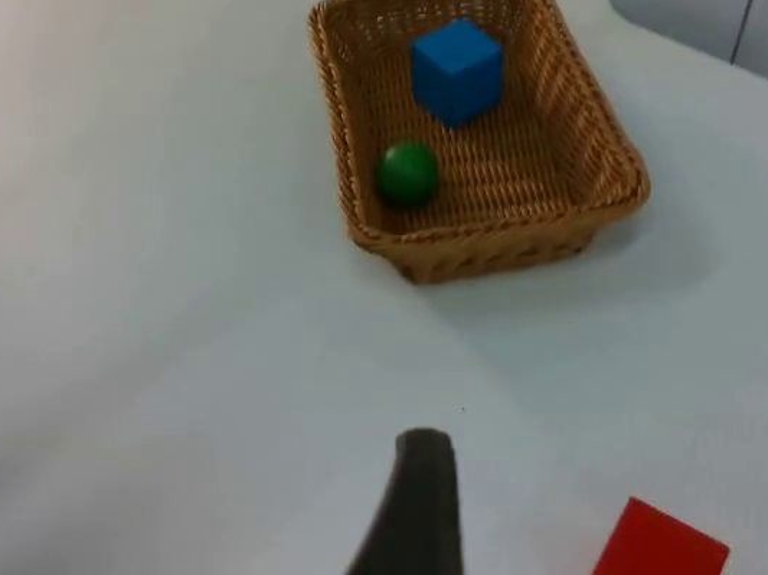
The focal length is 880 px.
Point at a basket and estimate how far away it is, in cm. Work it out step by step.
Pixel: (487, 251)
Endpoints: (334, 147), (603, 96)
Size in pixels = sqrt((603 - 334)^2 + (147 - 96)^2) = 274 px
Real size ≈ 18.8 cm
Distance = focal length * real size / size in pixels = 880 * 18.8 / 274 = 60.4 cm
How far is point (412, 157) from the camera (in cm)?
59.2
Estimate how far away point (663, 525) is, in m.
0.415
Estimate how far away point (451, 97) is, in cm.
64.3
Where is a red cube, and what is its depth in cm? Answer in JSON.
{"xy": [662, 542], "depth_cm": 40.9}
